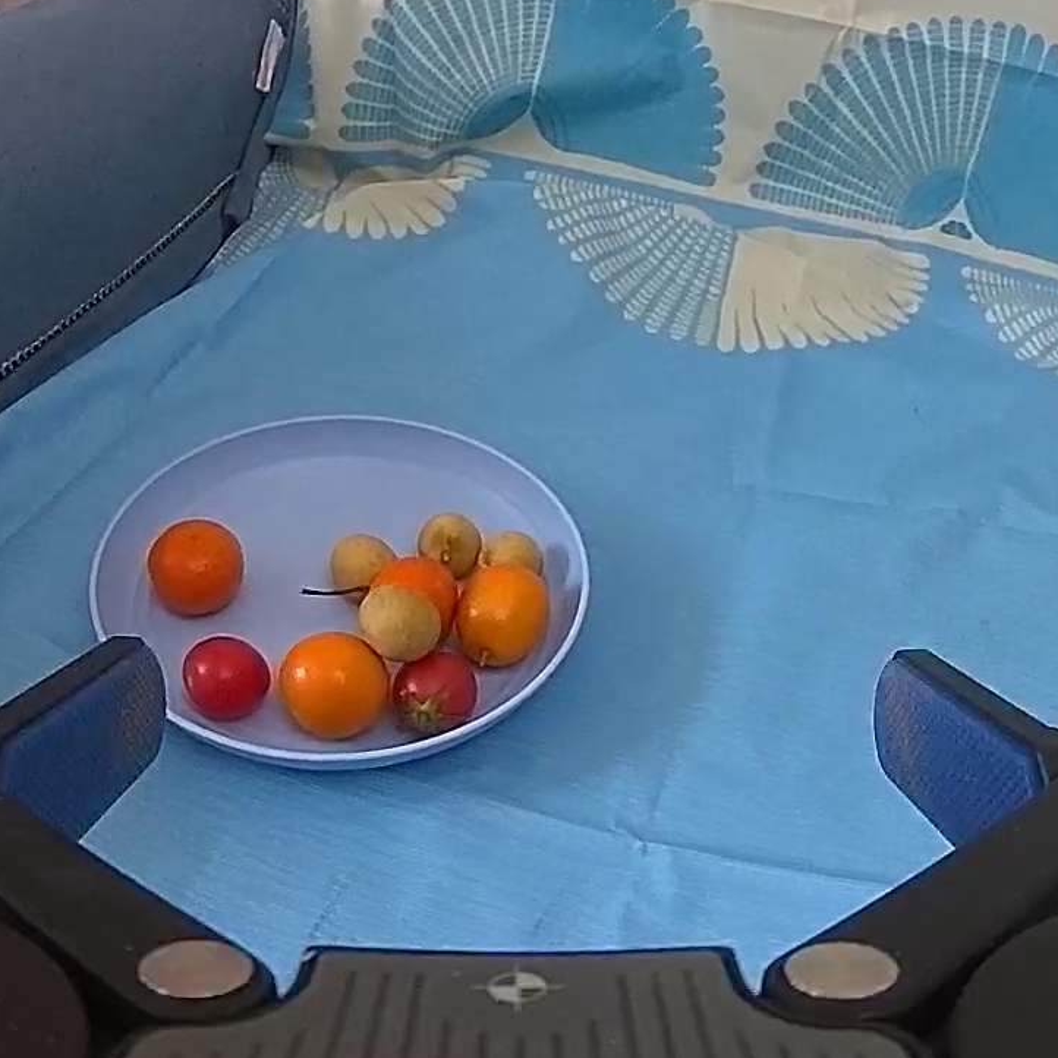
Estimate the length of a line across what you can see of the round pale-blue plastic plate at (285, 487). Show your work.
Physical size ≈ 19.2 cm
Edge pixels: (91, 593), (586, 593)
Size in the image = 586 - 91 = 495 px
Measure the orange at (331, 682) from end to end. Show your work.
Physical size ≈ 3.7 cm
Edge pixels: (299, 643), (368, 727)
Size in the image = √((368 - 299)² + (727 - 643)²) = 109 px
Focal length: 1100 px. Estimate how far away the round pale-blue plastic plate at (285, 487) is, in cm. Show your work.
Depth = focal length · physical size / size in the image = 1100 · 19.2 / 495 = 42.7 cm
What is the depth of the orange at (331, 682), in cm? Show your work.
Depth = focal length · physical size / size in the image = 1100 · 3.7 / 109 = 37.3 cm
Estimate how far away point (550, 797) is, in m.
0.355
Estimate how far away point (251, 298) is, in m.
0.609
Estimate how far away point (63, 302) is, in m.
0.542
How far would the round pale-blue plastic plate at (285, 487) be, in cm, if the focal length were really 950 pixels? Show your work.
Depth = focal length · physical size / size in the image = 950 · 19.2 / 495 = 36.8 cm
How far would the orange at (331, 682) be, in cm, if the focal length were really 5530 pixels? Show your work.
Depth = focal length · physical size / size in the image = 5530 · 3.7 / 109 = 187.7 cm
